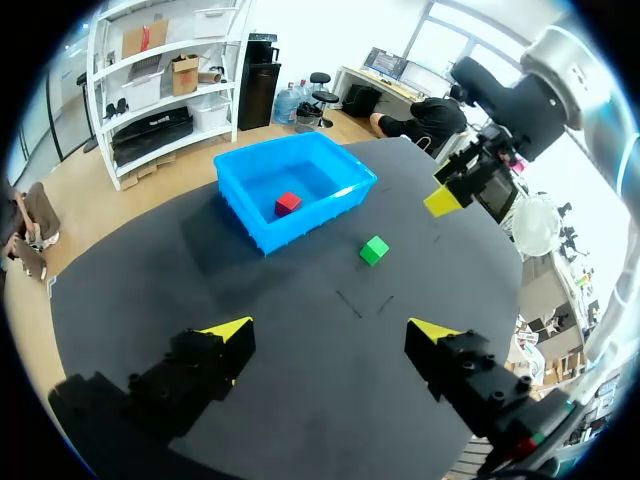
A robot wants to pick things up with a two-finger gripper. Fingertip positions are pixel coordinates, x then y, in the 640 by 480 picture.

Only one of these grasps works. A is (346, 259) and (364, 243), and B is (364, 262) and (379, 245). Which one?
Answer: B

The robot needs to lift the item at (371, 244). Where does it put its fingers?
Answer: [[356, 239], [387, 267]]

